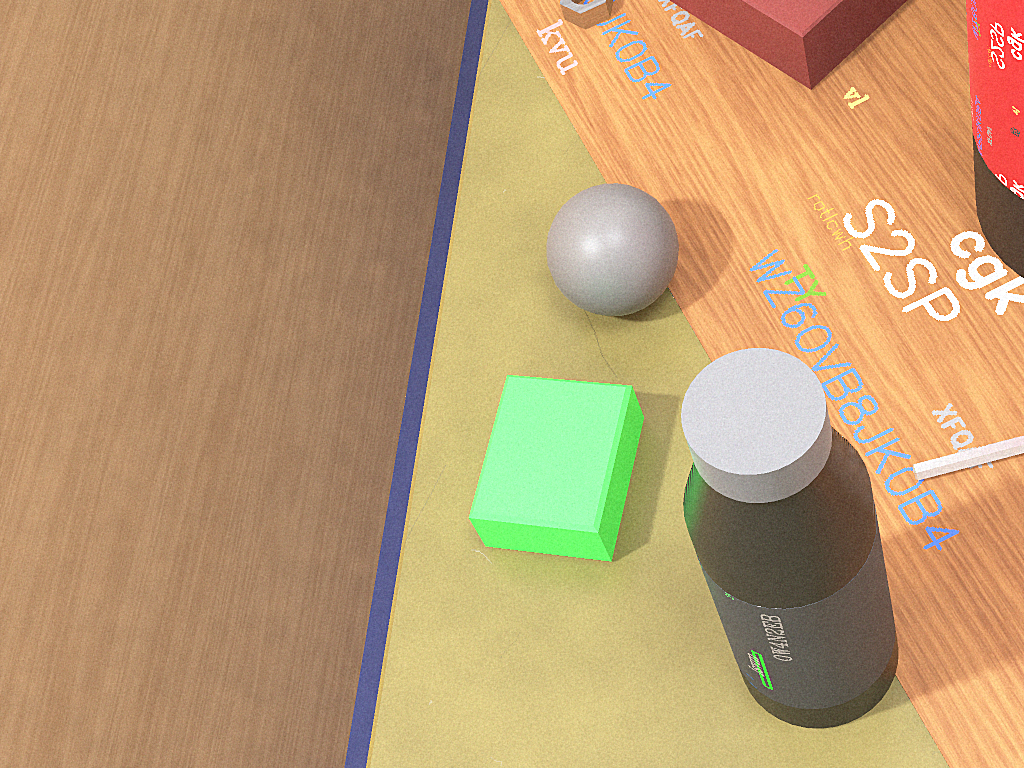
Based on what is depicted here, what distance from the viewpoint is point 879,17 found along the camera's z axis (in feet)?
1.916

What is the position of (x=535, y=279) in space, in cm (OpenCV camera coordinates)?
(0.7, -3.3, 57.2)

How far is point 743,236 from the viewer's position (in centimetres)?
56.0

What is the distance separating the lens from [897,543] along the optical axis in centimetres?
49.7

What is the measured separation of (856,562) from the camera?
405mm

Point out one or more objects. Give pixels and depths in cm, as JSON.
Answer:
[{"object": "block", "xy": [558, 467], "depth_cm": 51.1}, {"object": "ball", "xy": [612, 249], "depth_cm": 52.5}]

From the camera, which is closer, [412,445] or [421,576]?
[421,576]

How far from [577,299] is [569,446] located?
0.163 ft

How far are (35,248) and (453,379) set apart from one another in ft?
1.572

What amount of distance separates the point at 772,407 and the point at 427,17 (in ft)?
4.308

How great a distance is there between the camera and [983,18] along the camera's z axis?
17.74 inches

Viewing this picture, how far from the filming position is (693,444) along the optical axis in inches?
14.73

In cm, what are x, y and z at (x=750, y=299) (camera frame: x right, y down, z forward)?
(7.2, -2.6, 54.8)

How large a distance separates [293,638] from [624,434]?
829 millimetres

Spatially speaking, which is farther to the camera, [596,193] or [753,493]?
[596,193]

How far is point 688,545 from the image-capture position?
0.513m

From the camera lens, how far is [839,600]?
0.412m

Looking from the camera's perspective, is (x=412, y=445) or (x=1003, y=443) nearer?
(x=1003, y=443)
